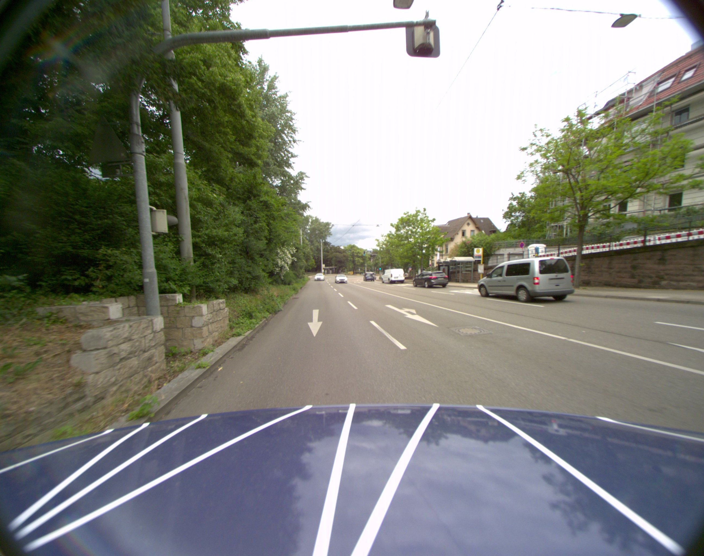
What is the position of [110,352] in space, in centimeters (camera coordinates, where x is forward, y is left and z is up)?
(295, 290, -86)

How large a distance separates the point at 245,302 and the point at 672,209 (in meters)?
30.7

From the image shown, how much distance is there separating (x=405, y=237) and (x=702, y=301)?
27455 mm

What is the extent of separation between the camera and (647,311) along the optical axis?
7.92 meters

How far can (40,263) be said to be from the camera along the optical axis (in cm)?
407

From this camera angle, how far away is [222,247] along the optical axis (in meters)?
7.73

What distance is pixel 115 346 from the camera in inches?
120

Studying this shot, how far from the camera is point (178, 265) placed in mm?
6192

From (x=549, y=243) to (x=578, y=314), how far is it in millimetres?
24280

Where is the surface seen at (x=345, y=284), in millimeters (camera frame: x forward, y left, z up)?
(34588, 1101, -557)

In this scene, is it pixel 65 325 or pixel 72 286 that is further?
pixel 72 286

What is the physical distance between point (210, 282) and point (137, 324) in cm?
192

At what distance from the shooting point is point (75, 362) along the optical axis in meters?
2.73

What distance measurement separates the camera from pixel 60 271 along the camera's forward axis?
4456 millimetres

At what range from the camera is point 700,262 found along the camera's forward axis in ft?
34.3

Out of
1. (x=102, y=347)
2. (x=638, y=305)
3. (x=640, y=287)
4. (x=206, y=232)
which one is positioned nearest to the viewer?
(x=102, y=347)

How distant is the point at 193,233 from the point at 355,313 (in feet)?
21.1

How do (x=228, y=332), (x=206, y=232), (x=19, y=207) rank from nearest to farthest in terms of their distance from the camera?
(x=19, y=207), (x=228, y=332), (x=206, y=232)

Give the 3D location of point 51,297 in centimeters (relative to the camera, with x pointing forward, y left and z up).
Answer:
(444, 543, -30)

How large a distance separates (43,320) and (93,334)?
0.69m

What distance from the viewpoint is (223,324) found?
21.0 feet

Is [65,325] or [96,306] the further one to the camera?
[96,306]

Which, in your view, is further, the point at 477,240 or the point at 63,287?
the point at 477,240
